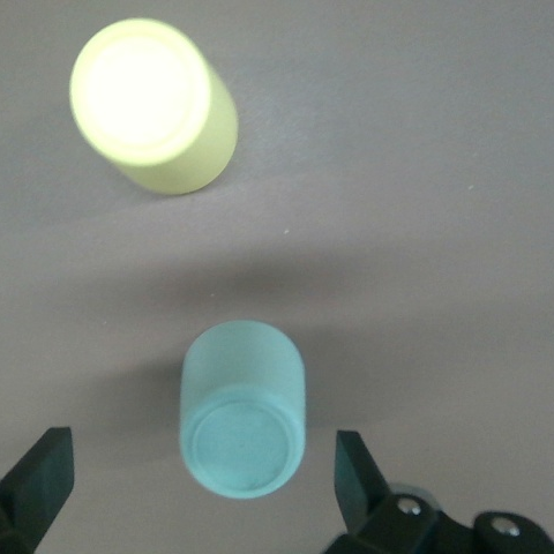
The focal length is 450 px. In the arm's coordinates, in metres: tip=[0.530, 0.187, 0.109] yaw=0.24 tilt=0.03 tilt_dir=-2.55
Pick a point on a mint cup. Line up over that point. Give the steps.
Mint cup: pixel (241, 421)
Spot straight below the gripper: (214, 406)
Gap right in the picture: about 0.012 m
Gap up in the picture: about -0.007 m
Picture right, in the arm's axes = (cos(yaw), sin(yaw)) = (cos(0.24), sin(0.24)) = (0.971, 0.238)
Picture up, in the arm's axes = (-sin(yaw), cos(yaw)) = (-0.238, 0.971)
Move = gap right * picture right + gap up * picture up = 0.012 * (0.971, 0.238) + (-0.007) * (-0.238, 0.971) = (0.013, -0.004) m
New position = tip + move = (0.530, 0.187) + (0.013, -0.004) = (0.543, 0.183) m
Length of the move = sqrt(0.013^2 + (-0.004)^2) = 0.014 m
Lined up to begin with (within 0.02 m)? 0.014 < 0.02, so yes
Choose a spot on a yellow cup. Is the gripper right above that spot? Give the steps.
Yellow cup: pixel (151, 106)
Spot straight below the gripper: (214, 406)
Gap right in the picture: about -0.022 m
Gap up in the picture: about 0.125 m
Picture right, in the arm's axes = (cos(yaw), sin(yaw)) = (cos(0.24), sin(0.24)) = (0.971, 0.238)
Picture up, in the arm's axes = (-sin(yaw), cos(yaw)) = (-0.238, 0.971)
Move = gap right * picture right + gap up * picture up = -0.022 * (0.971, 0.238) + 0.125 * (-0.238, 0.971) = (-0.051, 0.116) m
New position = tip + move = (0.530, 0.187) + (-0.051, 0.116) = (0.479, 0.303) m
Length of the move = sqrt((-0.051)^2 + 0.116^2) = 0.127 m
Lined up (within 0.02 m)? 0.127 >= 0.02, so no
